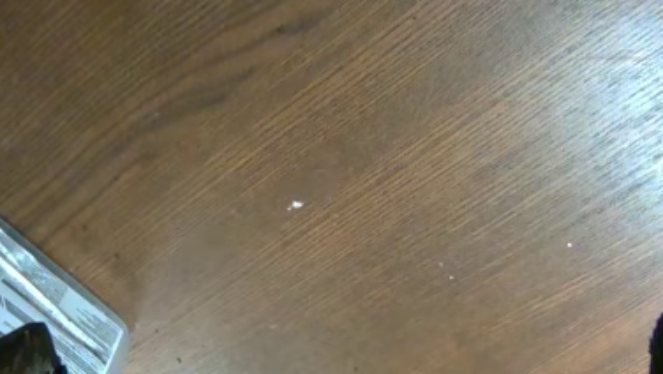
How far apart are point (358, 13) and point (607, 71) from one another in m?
0.11

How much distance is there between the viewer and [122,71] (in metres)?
0.24

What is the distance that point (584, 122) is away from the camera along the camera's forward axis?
0.25 meters

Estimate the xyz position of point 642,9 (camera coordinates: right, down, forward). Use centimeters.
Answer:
(12.8, -7.3, 23.0)

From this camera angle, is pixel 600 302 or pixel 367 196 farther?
pixel 600 302

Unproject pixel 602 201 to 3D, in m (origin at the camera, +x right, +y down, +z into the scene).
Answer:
(0.128, 0.007, 0.271)

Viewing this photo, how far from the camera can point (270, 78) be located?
0.24 meters

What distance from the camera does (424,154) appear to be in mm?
259

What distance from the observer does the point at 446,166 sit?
0.26 metres

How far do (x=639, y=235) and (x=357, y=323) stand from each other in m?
0.15

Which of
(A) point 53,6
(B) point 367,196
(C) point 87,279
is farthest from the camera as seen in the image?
(C) point 87,279

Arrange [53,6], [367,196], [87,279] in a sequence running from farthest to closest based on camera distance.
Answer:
[87,279] > [367,196] > [53,6]

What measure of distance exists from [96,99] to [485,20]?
0.554 feet

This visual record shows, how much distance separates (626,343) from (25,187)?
31.4 centimetres

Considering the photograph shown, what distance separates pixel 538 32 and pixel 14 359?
21.8cm

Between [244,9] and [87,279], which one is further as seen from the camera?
[87,279]

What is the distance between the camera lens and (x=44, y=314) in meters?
0.25

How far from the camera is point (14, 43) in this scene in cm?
23.3

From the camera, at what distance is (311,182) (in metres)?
0.27

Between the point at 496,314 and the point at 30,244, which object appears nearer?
the point at 30,244

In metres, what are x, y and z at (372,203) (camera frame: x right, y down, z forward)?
(0.019, 0.007, 0.270)

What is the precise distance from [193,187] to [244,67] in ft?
0.21

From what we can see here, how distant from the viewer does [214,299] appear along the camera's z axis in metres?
0.29
